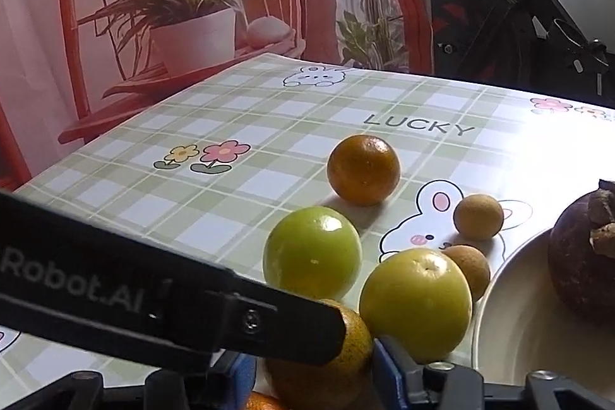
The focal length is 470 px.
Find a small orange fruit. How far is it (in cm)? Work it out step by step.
Location: (365, 171)
Opposite edges: (337, 144), (388, 195)
Apparent span = sqrt((388 - 337)^2 + (195 - 144)^2) = 72 px
True span ≈ 4.3 cm
Depth = focal length * true span / apparent span = 470 * 4.3 / 72 = 28.1 cm
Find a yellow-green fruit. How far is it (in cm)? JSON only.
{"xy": [414, 299], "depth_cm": 17.1}
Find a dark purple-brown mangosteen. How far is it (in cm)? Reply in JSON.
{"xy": [610, 248], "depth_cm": 15.4}
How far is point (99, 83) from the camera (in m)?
0.620
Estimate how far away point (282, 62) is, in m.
0.588
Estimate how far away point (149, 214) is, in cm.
32.1
